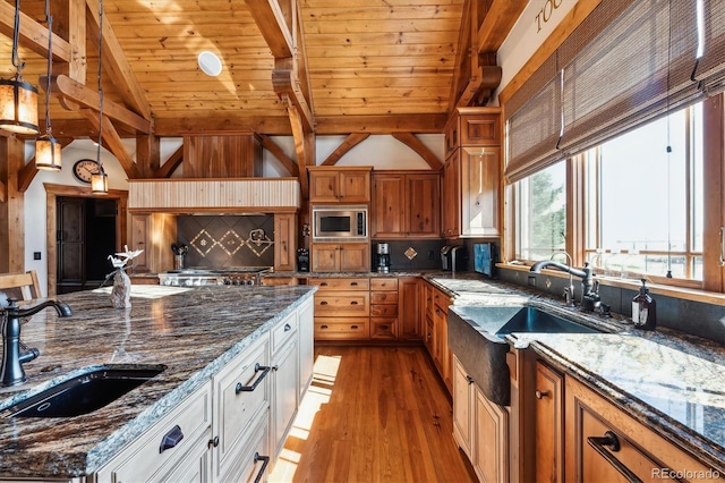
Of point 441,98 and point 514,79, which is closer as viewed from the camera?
point 514,79

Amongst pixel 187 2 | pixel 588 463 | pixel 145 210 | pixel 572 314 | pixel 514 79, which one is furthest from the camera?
pixel 145 210

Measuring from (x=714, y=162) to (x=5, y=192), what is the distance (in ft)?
23.5

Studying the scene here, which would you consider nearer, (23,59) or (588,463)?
(588,463)

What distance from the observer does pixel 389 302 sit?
3.95 meters

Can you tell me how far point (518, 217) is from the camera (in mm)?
3037

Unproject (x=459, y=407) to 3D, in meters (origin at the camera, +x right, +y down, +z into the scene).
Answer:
(0.59, 1.01, 1.90)

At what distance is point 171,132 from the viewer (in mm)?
4594

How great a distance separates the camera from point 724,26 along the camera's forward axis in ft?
3.58

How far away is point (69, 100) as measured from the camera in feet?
10.8

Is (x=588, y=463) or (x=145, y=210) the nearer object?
(x=588, y=463)

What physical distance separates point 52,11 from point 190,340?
4315 millimetres

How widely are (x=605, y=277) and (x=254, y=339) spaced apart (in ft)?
6.23

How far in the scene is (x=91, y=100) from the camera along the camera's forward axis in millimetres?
3451

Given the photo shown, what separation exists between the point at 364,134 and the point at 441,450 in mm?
3908

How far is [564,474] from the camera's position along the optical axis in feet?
3.38

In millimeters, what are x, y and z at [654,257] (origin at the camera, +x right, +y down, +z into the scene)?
(1469, 83, 1571)

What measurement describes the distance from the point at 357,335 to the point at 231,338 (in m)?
2.92

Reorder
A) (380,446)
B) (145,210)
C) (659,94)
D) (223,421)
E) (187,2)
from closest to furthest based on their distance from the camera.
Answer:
1. (223,421)
2. (659,94)
3. (380,446)
4. (187,2)
5. (145,210)

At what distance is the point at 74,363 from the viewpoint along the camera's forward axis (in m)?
0.94

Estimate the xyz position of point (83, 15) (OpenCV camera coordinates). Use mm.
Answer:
(-2985, -2415, 3334)

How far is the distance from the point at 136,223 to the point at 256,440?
407cm

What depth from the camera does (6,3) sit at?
2572mm
